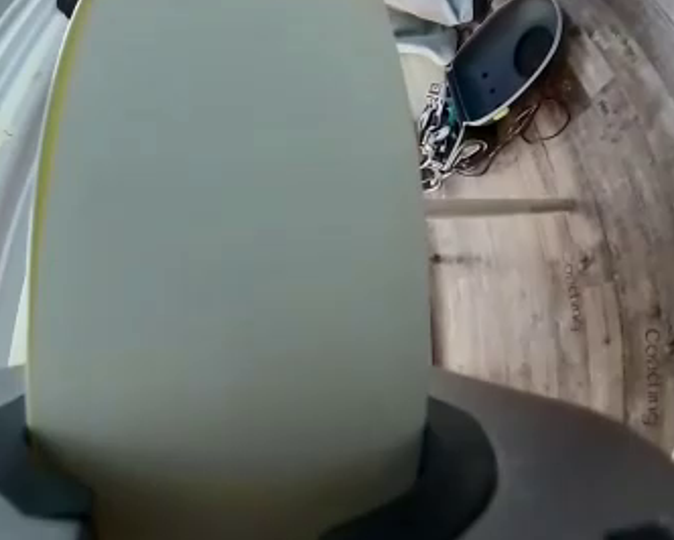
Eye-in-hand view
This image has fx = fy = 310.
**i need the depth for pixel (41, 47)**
~75.8 centimeters

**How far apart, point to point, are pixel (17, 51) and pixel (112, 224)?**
~181.3 centimeters

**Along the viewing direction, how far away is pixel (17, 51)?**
~65.7 centimeters

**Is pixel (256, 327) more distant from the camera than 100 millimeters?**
no

